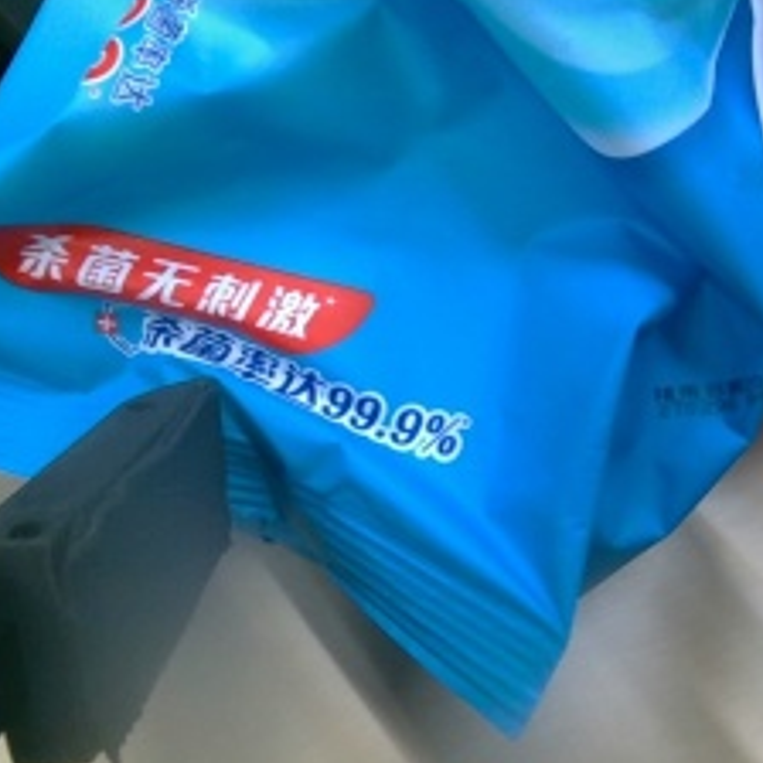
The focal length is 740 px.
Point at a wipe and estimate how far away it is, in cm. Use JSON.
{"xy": [274, 199], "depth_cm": 9.7}
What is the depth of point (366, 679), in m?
0.115
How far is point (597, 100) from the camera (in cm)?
8.4
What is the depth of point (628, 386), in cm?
9.6
